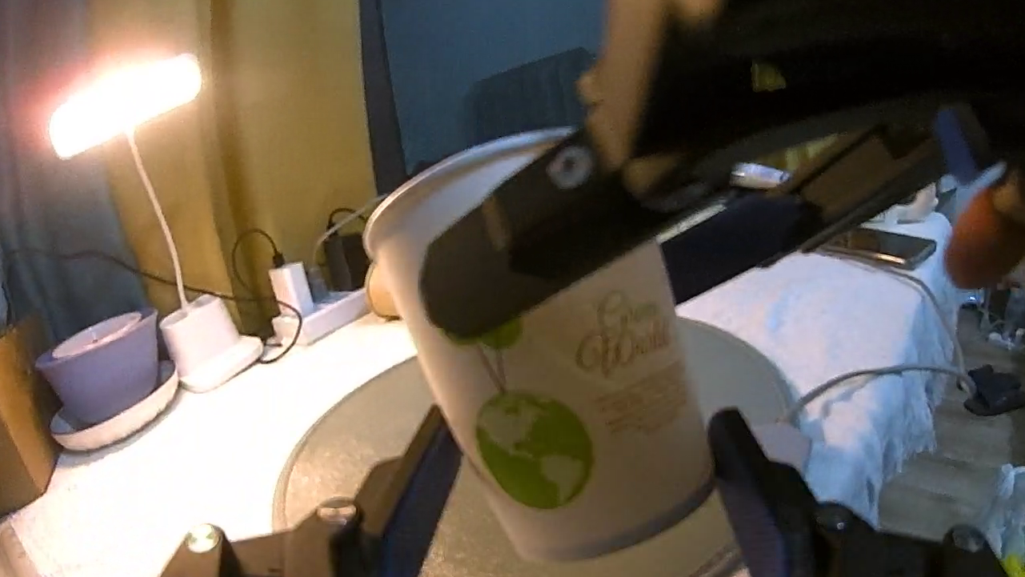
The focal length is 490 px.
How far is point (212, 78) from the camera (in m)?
0.405
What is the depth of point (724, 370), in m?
0.297
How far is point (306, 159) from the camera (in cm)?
51.8
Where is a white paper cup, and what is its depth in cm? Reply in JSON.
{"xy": [577, 418], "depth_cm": 8.7}
